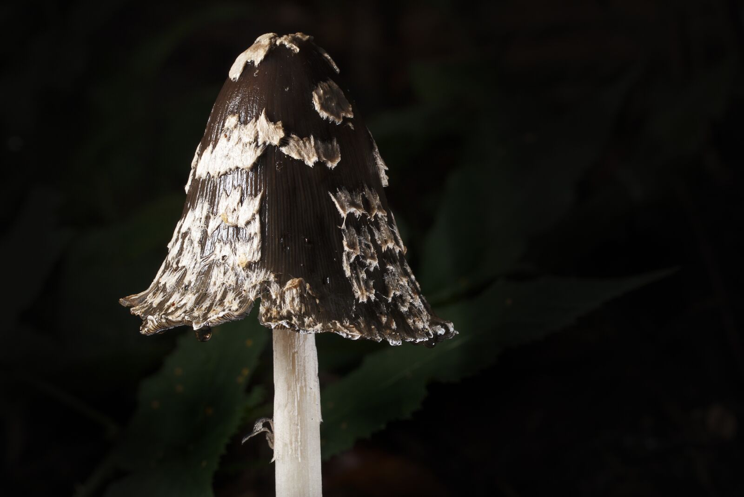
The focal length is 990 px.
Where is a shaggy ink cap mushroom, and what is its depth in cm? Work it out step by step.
Position in the image: (287, 211)
Opposite edges: (257, 38), (308, 330)
Span in pixels = √((308 - 257)² + (330 - 38)²) = 296 px
Real span ≈ 5.0 cm
Depth = focal length · real span / span in pixels = 990 · 5.0 / 296 = 16.7 cm
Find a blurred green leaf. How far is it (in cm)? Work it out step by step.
Position in the image: (457, 355)
Opposite edges: (323, 420), (666, 272)
Span in pixels = √((666 - 323)² + (420 - 272)²) = 374 px
Real span ≈ 7.9 cm
Depth = focal length · real span / span in pixels = 990 · 7.9 / 374 = 20.9 cm
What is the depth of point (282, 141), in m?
0.16
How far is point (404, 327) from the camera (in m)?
0.17
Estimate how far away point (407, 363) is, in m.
0.21
